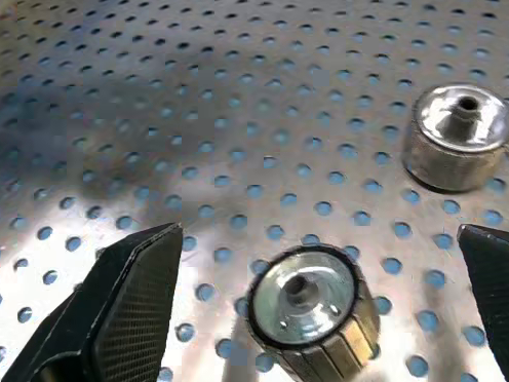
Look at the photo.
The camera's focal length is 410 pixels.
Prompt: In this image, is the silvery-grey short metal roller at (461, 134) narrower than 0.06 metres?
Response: Yes

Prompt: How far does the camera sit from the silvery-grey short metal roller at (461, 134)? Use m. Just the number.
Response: 0.14

